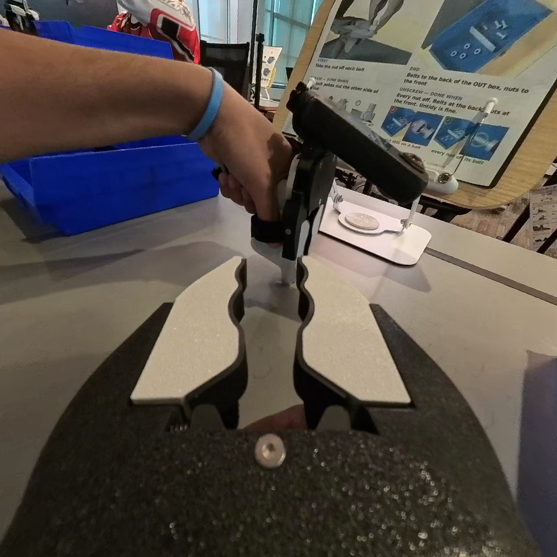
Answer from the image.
Along the camera's viewing axis, the spot at (537, 443) is 20 centimeters out.
Along the camera's viewing axis, the spot at (169, 337) is 8 centimeters out.
Along the camera's viewing axis, the spot at (286, 327) is 26 centimeters out.
Along the camera's viewing axis, the spot at (264, 379) is 21 centimeters out.
Along the camera's viewing axis, the spot at (182, 308) is 9 centimeters out.
Along the camera's viewing axis, the spot at (39, 404) is 17 centimeters out.
The depth of the spot at (311, 156) is 21 centimeters.
